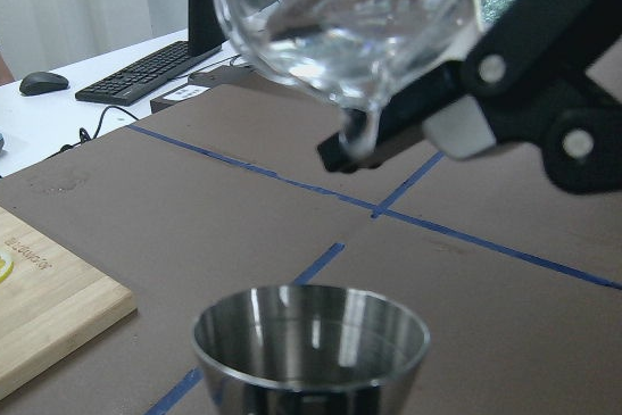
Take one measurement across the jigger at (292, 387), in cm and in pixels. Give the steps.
True size ≈ 8.0 cm
Edge pixels: (207, 387), (409, 387)
Apparent size = 409 - 207 = 202 px
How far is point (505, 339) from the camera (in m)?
0.373
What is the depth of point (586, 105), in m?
0.093
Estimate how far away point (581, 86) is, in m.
0.093
